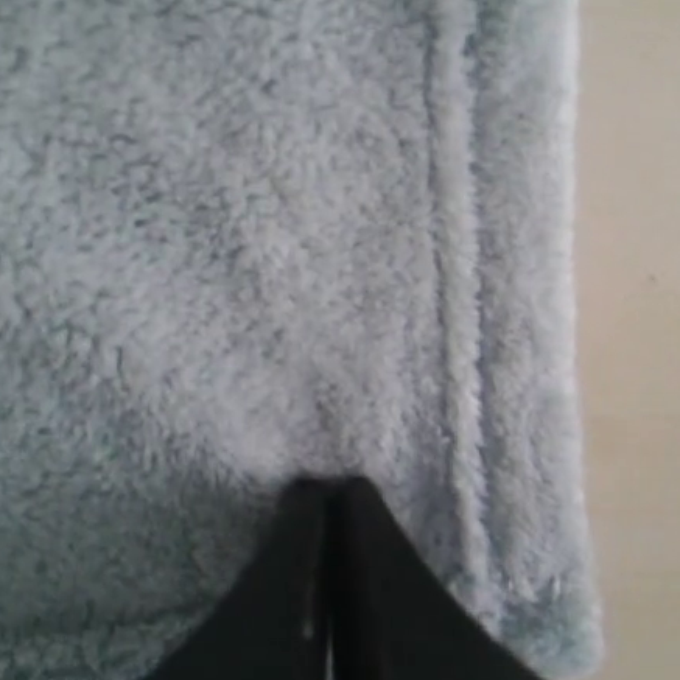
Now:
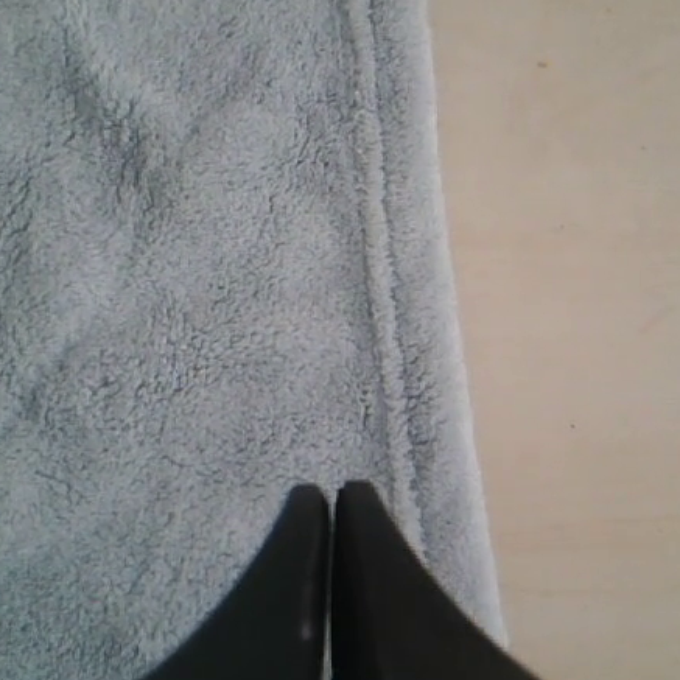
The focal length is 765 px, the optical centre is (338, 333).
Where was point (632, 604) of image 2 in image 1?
[672, 531]
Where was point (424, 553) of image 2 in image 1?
[391, 448]
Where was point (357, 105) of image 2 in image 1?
out of view
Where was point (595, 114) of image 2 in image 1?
out of view
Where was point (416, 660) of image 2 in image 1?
on the gripper
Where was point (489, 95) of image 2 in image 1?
out of view
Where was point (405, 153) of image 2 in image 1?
out of view
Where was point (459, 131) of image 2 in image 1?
out of view
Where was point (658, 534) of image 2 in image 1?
out of view
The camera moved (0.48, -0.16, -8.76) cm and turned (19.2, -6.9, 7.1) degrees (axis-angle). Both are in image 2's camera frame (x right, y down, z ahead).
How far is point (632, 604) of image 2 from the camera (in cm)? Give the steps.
In image 1: (672, 531)
Lens distortion: small
Without the rotation = (672, 531) rotated by (-19.2, 6.9, -7.1) degrees = (901, 807)
Parallax in x = 901 − 632 = 269 px
Pixels from centre = 901 − 338 = 563 px
Depth = (focal length × move right − pixels from centre × move ahead) ÷ parallax = (765 × 0.48 − 563 × (-8.76)) ÷ 269 = (367.2 − (-4931.88)) ÷ 269 = 5299.08 ÷ 269 = 19.7 cm
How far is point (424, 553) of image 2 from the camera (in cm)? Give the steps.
In image 1: (391, 448)
Lens distortion: small
Without the rotation = (391, 448) rotated by (-19.2, 6.9, -7.1) degrees = (531, 725)
Parallax in y = 725 − 553 = 172 px
Pixels from centre = 725 − 333 = 392 px
Depth = (focal length × move down − pixels from centre × move ahead) ÷ parallax = (765 × (-0.16) − 392 × (-8.76)) ÷ 172 = (-122.4 − (-3433.92)) ÷ 172 = 3311.52 ÷ 172 = 19.3 cm
